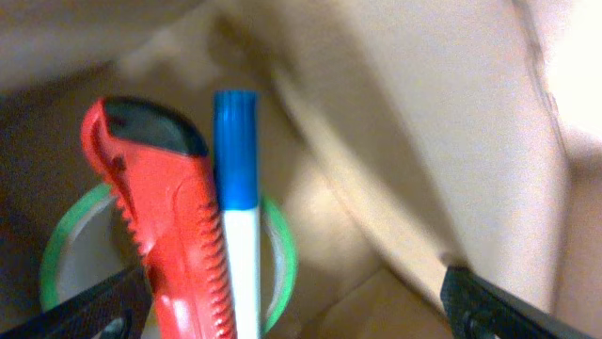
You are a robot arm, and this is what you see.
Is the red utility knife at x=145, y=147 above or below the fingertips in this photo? above
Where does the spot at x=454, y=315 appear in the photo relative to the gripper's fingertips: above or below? below
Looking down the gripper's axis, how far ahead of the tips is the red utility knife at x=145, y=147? 0.008m
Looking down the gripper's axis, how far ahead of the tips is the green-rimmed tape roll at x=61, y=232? 0.010m
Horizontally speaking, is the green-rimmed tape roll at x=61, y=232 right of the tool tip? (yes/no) no
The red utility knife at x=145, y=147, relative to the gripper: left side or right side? left
